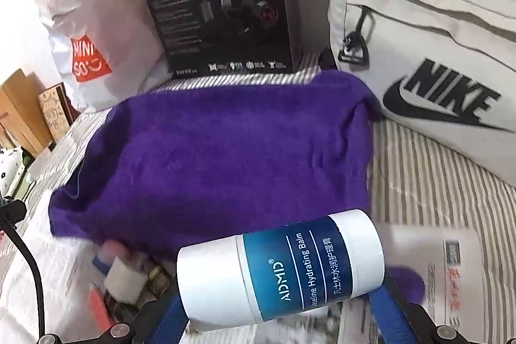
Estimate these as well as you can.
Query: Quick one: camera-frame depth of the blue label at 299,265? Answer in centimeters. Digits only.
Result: 9.1
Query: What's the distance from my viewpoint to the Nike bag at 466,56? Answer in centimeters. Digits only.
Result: 18.5
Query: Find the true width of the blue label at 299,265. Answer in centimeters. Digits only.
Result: 3.5
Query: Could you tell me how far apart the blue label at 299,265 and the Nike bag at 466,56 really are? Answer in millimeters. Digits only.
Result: 241
